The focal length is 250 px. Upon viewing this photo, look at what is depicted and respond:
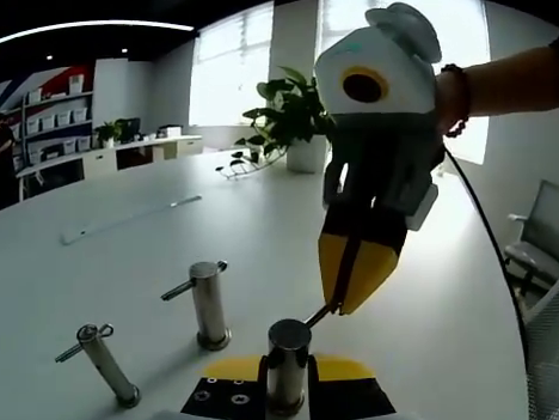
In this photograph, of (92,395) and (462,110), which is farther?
(462,110)

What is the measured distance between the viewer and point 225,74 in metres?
3.579

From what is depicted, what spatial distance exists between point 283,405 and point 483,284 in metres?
0.309

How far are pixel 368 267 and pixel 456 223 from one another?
0.509 meters

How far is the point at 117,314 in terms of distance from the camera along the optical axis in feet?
0.591

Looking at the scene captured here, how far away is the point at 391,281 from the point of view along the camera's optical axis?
259 millimetres

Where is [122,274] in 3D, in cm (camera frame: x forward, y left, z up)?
(23.8, 17.8, -6.7)

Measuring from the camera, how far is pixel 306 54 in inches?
98.91

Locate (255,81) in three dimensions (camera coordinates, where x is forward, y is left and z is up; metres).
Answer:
(3.248, 0.342, 1.820)

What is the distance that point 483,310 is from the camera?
0.201 m

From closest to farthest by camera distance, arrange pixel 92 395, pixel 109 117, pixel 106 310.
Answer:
pixel 92 395
pixel 106 310
pixel 109 117

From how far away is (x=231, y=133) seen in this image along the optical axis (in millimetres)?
3676

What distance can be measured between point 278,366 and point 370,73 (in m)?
0.156

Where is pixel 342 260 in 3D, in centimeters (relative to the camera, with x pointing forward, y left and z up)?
(14.6, -3.8, -2.9)

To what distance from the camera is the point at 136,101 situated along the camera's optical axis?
4.635m

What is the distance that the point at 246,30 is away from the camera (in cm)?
312.7

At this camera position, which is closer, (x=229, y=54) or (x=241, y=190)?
(x=241, y=190)

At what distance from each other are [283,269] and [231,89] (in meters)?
3.893

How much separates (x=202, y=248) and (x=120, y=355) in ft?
0.594

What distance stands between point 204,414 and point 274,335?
0.052 meters

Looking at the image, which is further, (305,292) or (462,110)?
(305,292)

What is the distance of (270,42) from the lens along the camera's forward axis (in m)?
2.754

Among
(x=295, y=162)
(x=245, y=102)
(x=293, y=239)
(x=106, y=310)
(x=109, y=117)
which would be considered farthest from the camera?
(x=109, y=117)
